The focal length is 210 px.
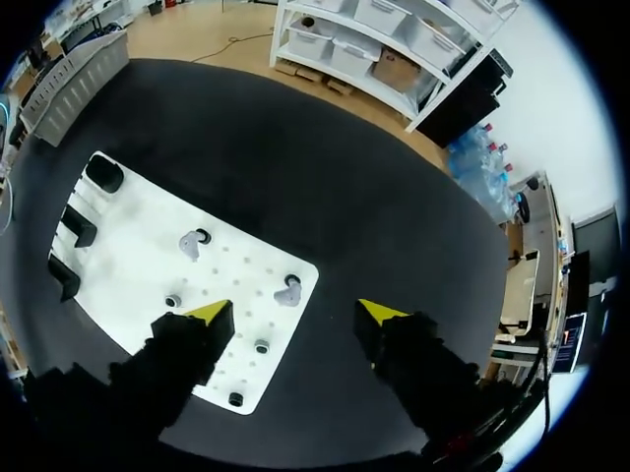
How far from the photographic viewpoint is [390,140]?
0.233 metres

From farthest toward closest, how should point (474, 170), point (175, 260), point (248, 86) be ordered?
point (474, 170), point (248, 86), point (175, 260)

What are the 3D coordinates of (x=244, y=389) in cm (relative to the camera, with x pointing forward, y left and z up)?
(13.5, 5.0, -13.9)

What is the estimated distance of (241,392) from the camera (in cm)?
13.4

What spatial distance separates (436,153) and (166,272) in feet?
5.853

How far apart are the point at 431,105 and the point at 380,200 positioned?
135.5 centimetres

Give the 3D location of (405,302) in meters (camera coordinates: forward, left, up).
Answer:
(0.188, -0.106, -0.076)

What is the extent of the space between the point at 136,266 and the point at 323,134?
0.758 feet

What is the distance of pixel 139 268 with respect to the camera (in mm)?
139

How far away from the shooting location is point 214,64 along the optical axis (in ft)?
3.734

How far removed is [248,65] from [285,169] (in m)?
1.608

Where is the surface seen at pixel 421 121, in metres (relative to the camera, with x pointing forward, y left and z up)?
(1.241, -0.910, 0.826)

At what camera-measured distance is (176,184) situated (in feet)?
0.555

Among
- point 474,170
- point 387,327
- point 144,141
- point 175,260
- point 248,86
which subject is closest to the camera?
point 387,327

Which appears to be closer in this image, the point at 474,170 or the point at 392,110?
the point at 474,170

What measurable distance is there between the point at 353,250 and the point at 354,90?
5.202 feet

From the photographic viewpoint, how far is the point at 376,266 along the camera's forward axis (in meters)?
0.190

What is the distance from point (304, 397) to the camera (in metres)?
0.147

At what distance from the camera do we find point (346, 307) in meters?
0.175

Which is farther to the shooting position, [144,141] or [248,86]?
[248,86]

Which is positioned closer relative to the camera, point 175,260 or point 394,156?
point 175,260

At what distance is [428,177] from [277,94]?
0.221 metres

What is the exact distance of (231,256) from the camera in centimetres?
16.0
